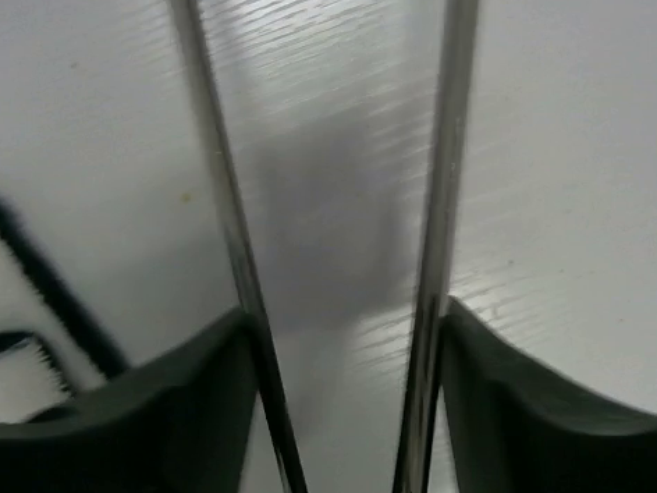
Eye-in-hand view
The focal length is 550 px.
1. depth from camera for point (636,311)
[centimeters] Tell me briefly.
Roughly 17.4 centimeters.
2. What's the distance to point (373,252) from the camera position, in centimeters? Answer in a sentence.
Point (373,252) sits about 16.3 centimeters away.
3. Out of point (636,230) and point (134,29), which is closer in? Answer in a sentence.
The nearer one is point (134,29).
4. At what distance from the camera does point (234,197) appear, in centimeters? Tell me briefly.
Close to 15.6 centimeters.
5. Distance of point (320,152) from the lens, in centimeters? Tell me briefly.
15.5 centimeters.
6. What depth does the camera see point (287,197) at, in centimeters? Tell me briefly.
Maybe 15.8 centimeters.
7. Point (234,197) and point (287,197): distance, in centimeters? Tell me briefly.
Roughly 1.5 centimeters in a straight line.
